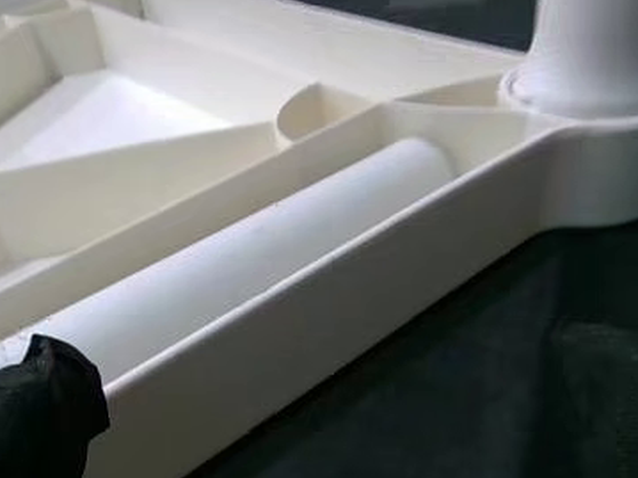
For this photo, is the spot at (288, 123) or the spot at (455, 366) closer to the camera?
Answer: spot at (455, 366)
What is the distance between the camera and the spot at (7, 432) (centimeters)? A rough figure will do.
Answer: 7
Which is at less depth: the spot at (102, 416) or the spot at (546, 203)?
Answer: spot at (102, 416)
